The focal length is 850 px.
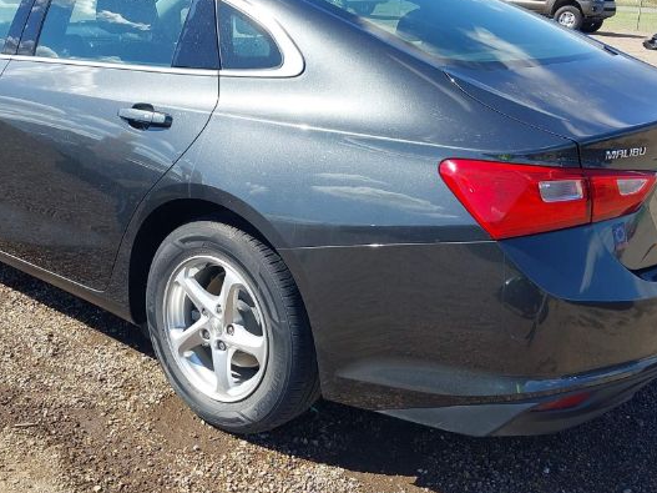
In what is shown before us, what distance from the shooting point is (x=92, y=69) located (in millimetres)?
3205

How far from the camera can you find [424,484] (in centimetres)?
286

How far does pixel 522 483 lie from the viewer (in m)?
2.90

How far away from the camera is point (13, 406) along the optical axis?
3.11 meters

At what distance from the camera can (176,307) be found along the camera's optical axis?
120 inches

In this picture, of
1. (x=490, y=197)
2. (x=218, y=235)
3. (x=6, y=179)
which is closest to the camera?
(x=490, y=197)

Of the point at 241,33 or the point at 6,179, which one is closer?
the point at 241,33

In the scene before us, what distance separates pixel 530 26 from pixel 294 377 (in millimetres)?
1752

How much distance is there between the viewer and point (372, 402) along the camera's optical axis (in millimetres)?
2649

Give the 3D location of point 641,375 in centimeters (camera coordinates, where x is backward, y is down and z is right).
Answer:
(-257, 38, 92)

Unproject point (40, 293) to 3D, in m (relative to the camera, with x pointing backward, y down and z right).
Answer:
(-4.09, 0.23, -1.41)

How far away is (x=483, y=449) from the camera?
10.1 feet

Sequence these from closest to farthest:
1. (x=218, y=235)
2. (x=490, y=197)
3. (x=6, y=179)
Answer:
(x=490, y=197) < (x=218, y=235) < (x=6, y=179)

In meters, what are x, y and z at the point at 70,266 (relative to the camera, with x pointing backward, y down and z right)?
(-3.37, 0.08, -1.04)

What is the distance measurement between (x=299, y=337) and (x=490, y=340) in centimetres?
62

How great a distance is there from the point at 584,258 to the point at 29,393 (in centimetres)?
210

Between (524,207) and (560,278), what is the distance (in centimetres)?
22

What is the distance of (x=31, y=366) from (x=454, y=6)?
2235mm

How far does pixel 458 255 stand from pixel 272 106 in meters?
0.79

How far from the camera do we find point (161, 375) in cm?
341

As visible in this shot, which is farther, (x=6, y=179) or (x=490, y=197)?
(x=6, y=179)

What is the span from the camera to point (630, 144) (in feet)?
8.09

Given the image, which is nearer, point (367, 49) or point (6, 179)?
point (367, 49)
